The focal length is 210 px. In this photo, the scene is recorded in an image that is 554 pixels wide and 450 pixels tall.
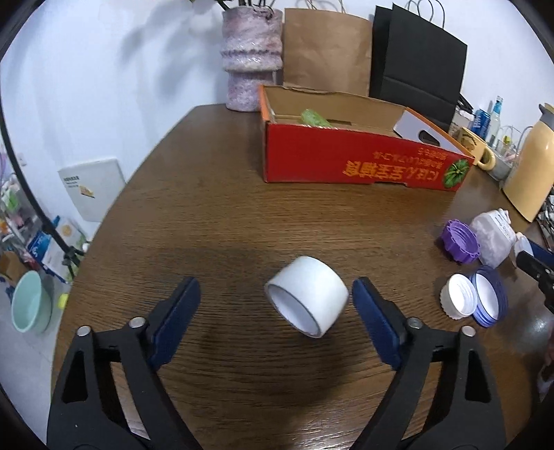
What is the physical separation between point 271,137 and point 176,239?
12.3cm

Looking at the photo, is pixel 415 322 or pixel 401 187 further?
pixel 401 187

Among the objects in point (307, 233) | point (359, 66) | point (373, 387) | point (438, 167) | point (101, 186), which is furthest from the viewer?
point (101, 186)

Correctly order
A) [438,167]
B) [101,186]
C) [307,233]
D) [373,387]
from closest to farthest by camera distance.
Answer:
[373,387]
[307,233]
[438,167]
[101,186]

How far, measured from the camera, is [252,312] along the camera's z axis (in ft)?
0.428

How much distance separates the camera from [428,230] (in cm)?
19.0

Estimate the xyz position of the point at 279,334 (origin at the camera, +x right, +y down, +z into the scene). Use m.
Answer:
(0.002, 0.072, 0.120)

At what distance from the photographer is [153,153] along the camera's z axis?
27.5cm

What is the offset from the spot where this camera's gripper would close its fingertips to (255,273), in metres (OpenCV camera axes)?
(-0.015, 0.004, 0.021)

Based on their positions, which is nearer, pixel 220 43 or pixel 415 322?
pixel 415 322

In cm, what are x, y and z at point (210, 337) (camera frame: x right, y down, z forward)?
(-4.1, 7.4, 11.5)

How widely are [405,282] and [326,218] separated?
0.093 meters

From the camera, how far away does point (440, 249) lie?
17.2 cm

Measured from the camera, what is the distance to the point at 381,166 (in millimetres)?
216

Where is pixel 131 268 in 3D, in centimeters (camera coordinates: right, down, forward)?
(-12.0, 4.1, 14.4)

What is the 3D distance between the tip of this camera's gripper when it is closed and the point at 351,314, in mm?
61

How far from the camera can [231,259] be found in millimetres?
159

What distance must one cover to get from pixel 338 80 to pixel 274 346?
48.7cm

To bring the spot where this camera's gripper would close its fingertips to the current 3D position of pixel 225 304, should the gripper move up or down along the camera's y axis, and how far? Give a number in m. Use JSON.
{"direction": "down", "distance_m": 0.023}

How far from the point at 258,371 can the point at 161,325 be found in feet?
0.230

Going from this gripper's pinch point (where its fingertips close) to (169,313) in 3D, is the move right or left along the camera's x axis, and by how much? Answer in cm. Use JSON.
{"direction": "left", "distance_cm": 4.3}

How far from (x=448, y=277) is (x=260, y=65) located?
430 millimetres

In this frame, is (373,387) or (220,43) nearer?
(373,387)

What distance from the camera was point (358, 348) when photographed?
0.370ft

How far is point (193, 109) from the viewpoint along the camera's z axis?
433mm

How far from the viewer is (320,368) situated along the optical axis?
10.4 cm

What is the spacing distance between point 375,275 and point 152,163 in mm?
298
